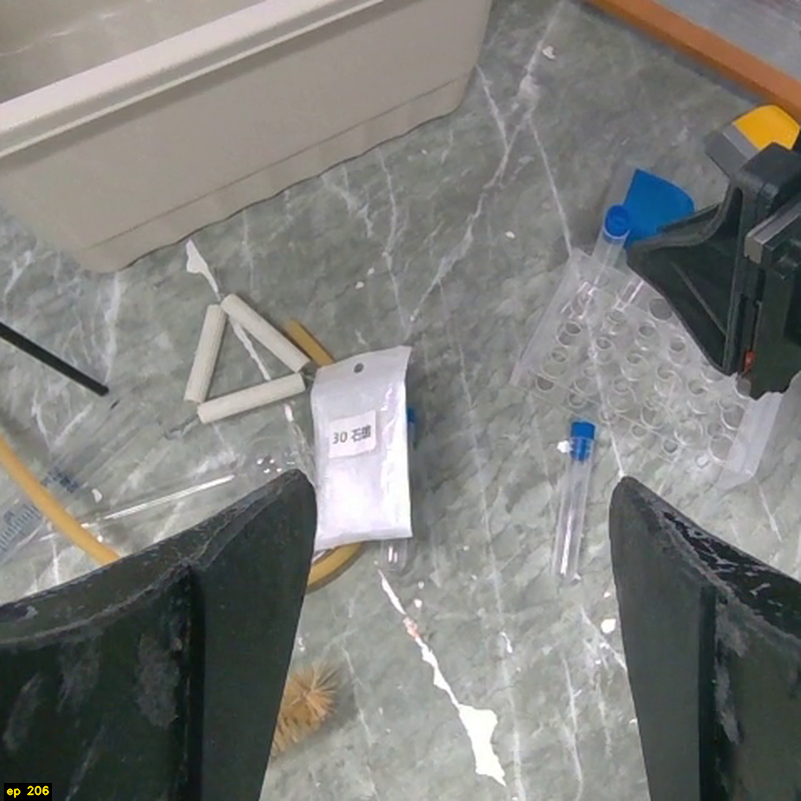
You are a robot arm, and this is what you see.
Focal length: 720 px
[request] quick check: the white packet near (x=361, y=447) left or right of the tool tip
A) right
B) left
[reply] B
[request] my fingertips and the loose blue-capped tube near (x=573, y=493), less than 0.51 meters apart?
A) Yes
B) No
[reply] A
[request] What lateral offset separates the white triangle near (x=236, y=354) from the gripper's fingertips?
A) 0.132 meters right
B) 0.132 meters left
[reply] B
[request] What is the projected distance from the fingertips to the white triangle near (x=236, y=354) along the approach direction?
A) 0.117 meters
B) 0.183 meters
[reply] B
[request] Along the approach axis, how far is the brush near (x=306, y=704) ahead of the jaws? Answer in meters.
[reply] 0.017 meters
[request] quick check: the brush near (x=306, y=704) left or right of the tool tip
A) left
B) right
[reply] A
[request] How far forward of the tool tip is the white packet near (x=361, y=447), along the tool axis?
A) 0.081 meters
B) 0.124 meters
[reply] B
